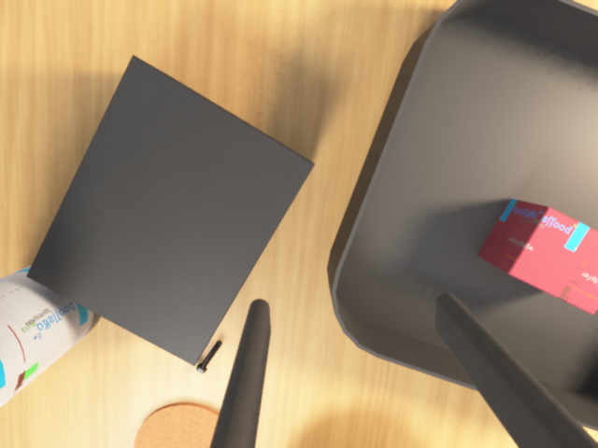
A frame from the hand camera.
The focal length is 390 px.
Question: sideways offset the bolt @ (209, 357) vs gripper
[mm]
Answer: Roughly 90 mm left.

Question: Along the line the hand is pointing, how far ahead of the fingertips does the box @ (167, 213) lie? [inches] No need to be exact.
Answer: The box @ (167, 213): 4 in.

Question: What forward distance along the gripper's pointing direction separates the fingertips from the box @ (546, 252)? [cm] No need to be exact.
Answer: Estimated 12 cm.

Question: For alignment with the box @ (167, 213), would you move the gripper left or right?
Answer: For the box @ (167, 213), it's left.

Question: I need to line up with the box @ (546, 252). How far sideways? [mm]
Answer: Estimate: 141 mm right.

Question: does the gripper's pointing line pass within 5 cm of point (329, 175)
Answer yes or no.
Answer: yes

